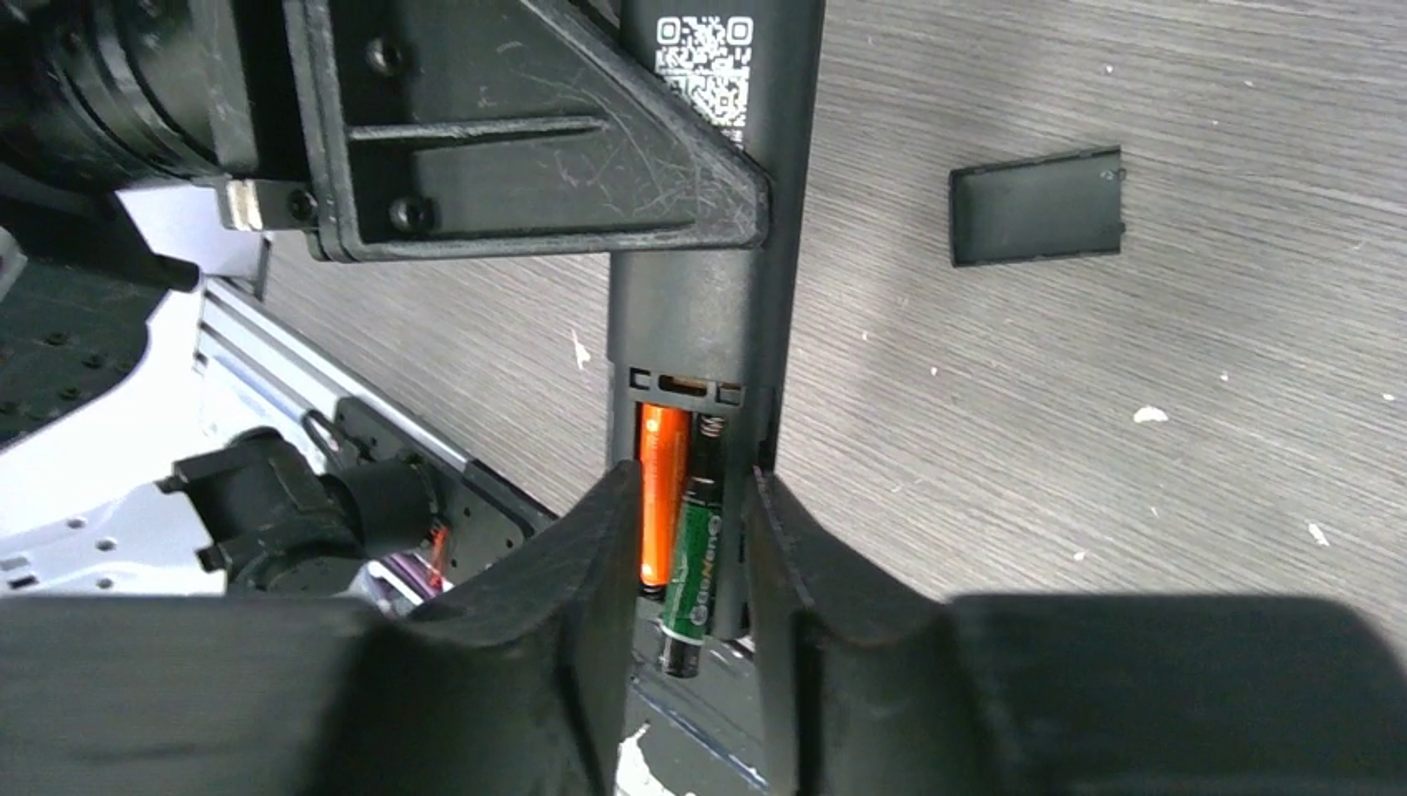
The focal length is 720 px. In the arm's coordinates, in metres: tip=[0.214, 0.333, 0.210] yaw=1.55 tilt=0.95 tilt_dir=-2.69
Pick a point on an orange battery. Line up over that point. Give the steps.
Orange battery: pixel (666, 422)
Where the gripper would land: (701, 479)
Gap right in the image ≈ -0.006 m
Gap up in the image ≈ 0.012 m
Image right, in the arm's axes = (cos(yaw), sin(yaw)) = (cos(1.55), sin(1.55)) = (0.021, 1.000)
Image up, in the arm's axes = (-sin(yaw), cos(yaw)) = (-1.000, 0.021)
Move = gap right * image right + gap up * image up = -0.006 * (0.021, 1.000) + 0.012 * (-1.000, 0.021) = (-0.012, -0.006) m
Target = tip + move = (0.214, 0.333) + (-0.012, -0.006) = (0.202, 0.327) m
Length of the move = sqrt((-0.012)^2 + (-0.006)^2) = 0.013 m
Lined up already (within 0.02 m)? 0.013 < 0.02, so yes
